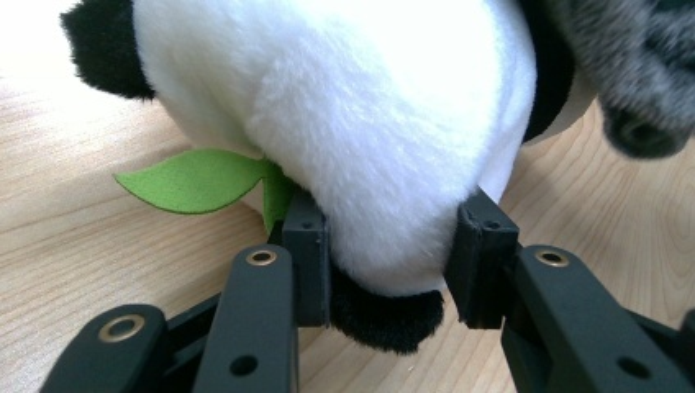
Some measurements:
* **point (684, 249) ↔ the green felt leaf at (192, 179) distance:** 333 millimetres
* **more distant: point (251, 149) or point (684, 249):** point (684, 249)
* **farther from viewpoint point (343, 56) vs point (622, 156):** point (622, 156)
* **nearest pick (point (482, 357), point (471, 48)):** point (471, 48)
